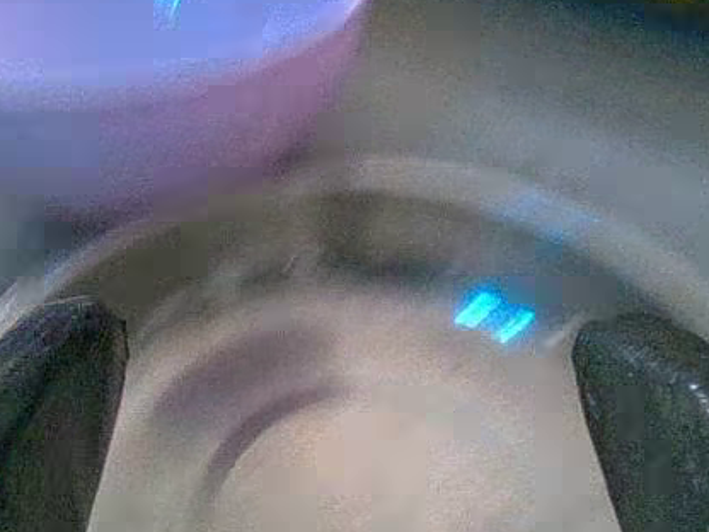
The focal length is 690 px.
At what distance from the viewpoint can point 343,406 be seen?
0.158 m

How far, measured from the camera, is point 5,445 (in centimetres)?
6.0

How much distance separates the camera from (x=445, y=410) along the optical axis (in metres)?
0.158

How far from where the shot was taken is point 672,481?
7.4 cm

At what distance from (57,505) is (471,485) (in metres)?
0.096

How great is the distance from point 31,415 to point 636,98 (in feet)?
0.785

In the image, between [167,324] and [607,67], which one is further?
[607,67]

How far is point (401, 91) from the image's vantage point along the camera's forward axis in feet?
0.808

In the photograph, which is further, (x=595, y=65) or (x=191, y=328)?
(x=595, y=65)

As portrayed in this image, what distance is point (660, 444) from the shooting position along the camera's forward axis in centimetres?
7.7

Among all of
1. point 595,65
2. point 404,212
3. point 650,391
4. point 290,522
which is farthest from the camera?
point 595,65

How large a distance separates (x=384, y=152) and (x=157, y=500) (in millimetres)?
124

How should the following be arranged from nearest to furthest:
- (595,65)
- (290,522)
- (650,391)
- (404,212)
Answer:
(650,391) → (290,522) → (404,212) → (595,65)

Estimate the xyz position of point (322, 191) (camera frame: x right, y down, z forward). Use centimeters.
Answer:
(-0.8, -1.9, 18.2)

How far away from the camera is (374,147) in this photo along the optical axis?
0.218 m

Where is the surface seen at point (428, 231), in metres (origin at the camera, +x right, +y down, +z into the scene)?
(0.020, -0.009, 0.191)

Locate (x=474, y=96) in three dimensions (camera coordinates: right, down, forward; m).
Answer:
(0.042, -0.059, 0.246)

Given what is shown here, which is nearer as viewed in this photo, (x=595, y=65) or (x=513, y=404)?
(x=513, y=404)

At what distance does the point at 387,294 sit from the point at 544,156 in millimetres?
80

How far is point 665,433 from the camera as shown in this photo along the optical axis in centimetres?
7.5

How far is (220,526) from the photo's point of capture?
0.138 m

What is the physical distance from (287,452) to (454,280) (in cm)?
6.3

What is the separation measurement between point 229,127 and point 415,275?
0.198 ft
